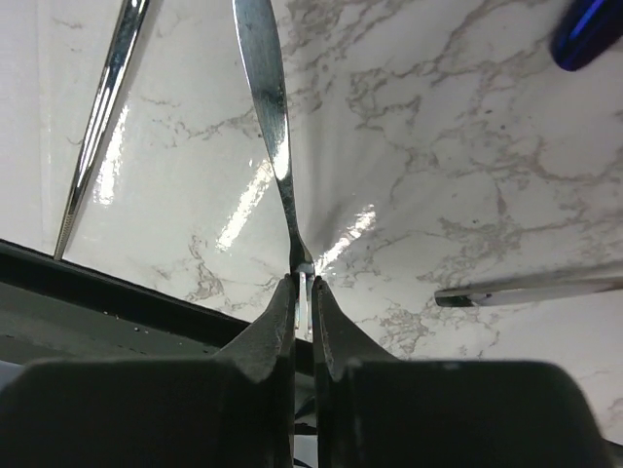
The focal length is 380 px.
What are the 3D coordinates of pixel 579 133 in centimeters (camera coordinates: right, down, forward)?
(7.3, -2.8, 10.2)

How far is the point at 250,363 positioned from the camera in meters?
0.073

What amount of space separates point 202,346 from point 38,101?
15.7 cm

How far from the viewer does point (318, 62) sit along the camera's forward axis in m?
0.095

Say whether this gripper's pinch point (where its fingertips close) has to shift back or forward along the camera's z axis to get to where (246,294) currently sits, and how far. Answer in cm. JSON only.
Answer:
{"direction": "forward", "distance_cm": 3.2}

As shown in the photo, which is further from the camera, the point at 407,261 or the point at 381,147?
the point at 407,261

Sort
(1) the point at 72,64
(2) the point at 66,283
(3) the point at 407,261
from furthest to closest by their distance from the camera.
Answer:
(2) the point at 66,283 → (3) the point at 407,261 → (1) the point at 72,64

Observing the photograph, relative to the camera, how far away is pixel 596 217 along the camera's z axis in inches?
4.90

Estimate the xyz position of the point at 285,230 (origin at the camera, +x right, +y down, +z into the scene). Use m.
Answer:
(-0.009, -0.002, 0.144)

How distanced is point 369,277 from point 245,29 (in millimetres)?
106

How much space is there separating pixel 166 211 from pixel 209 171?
29 millimetres

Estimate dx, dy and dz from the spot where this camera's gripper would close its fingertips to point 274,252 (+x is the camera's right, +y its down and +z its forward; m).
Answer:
(-0.012, -0.014, 0.005)

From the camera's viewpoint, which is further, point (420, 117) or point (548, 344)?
point (548, 344)

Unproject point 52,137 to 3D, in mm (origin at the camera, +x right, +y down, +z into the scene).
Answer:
(-82, -31, 120)

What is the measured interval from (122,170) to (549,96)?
0.129 meters

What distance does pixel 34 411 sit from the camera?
0.104 feet

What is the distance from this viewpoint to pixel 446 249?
14.3 cm

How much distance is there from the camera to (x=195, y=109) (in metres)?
0.108

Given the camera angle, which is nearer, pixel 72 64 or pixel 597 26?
pixel 597 26

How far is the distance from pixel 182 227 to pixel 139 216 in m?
0.016

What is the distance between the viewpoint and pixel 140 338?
225 millimetres

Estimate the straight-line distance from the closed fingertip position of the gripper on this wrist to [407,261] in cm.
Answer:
4.2

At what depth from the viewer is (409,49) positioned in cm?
9.0

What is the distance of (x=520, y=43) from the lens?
0.087 metres

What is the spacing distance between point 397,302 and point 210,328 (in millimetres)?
108

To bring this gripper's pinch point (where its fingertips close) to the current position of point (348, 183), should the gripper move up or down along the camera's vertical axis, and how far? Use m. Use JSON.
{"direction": "up", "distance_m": 0.037}

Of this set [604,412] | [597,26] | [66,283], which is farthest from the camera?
[604,412]
